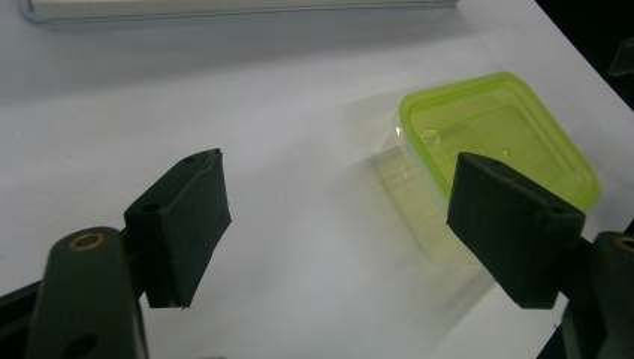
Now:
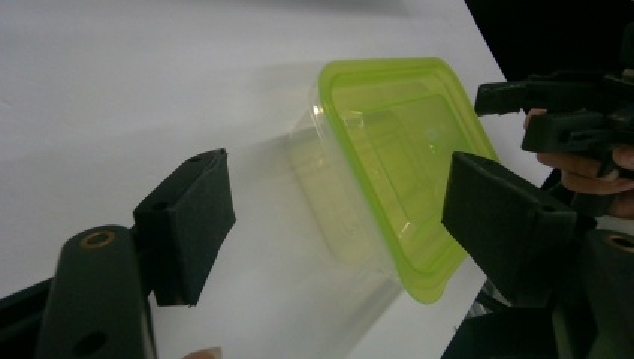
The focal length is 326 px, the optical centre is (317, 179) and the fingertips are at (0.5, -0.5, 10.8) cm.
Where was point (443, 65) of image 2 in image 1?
[512, 77]
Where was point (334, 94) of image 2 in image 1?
[412, 118]
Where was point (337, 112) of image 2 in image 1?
[415, 133]
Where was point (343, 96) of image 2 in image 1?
[420, 118]
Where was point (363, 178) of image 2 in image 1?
[444, 182]
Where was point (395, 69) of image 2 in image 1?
[465, 90]
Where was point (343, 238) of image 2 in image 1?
[431, 238]
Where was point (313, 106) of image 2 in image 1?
[396, 129]
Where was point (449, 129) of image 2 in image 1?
[523, 135]
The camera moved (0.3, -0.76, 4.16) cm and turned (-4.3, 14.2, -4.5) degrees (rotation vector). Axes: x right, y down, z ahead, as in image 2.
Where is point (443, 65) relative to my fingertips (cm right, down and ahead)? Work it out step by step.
In image 1: (512, 77)
Lens distortion: small, but the point shifts too little to triangulate reliably
Estimated depth ≈ 22.6 cm
Right of the camera = (x - centre x) × depth / focal length = (443 - 317) × 22.6 / 326 = 8.7 cm
Down from the camera = (y - centre y) × depth / focal length = (65 - 179) × 22.6 / 326 = -7.9 cm
Offset = (right, down, depth) - fingertips = (8.7, -7.9, 22.6) - (0.5, -0.5, 10.8) = (8.2, -7.4, 11.8) cm
Is that point where the fingertips would close? no
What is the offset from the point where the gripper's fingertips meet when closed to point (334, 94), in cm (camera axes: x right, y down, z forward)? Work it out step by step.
In image 1: (412, 118)
Lens distortion: small
Without the rotation = (412, 118) rotated by (4.3, -14.2, 4.5) degrees = (335, 100)
Shift in y = 100 - 94 = 6 px, too small to triangulate
Estimated depth ≈ 14.7 cm
Right of the camera = (x - centre x) × depth / focal length = (334 - 317) × 14.7 / 326 = 0.8 cm
Down from the camera = (y - centre y) × depth / focal length = (94 - 179) × 14.7 / 326 = -3.8 cm
Offset = (right, down, depth) - fingertips = (0.8, -3.8, 14.7) - (0.5, -0.5, 10.8) = (0.3, -3.3, 3.9) cm
Is that point where the fingertips would close? no
